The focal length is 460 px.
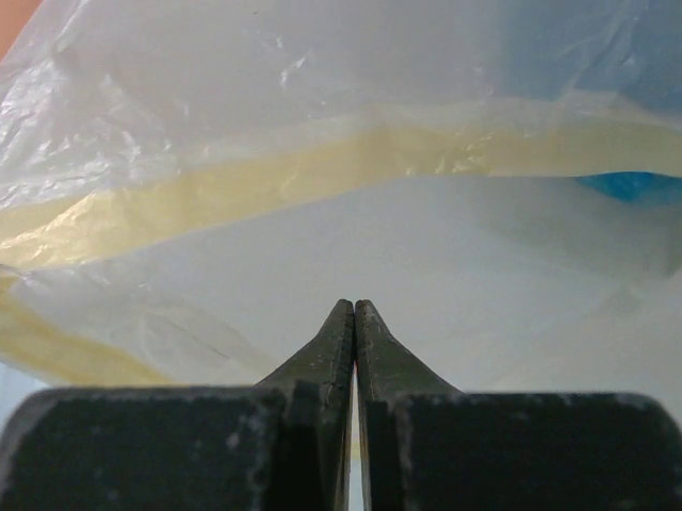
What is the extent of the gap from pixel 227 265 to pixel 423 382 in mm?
269

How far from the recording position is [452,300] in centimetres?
27.2

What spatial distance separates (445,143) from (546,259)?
8.5 cm

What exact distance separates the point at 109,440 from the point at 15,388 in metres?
0.600

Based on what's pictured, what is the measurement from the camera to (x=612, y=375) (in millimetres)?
222

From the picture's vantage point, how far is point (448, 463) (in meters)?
0.031

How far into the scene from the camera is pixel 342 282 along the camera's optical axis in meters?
0.306

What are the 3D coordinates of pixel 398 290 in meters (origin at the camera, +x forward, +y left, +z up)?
(0.289, -0.036, -0.022)

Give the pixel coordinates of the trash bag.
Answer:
(347,218)

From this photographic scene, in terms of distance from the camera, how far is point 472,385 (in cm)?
25.7

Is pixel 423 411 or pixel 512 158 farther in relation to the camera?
pixel 512 158

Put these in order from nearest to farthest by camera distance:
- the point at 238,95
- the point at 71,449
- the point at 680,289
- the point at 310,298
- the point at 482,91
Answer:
the point at 71,449 → the point at 680,289 → the point at 482,91 → the point at 238,95 → the point at 310,298

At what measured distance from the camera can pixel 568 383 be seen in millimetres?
232

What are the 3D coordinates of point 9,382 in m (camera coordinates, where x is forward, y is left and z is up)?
(0.519, 0.370, -0.142)

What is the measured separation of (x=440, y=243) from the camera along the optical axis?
27.6 cm

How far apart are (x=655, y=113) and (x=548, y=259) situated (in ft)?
0.281

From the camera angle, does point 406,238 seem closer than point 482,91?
No

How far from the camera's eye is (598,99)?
0.710 ft
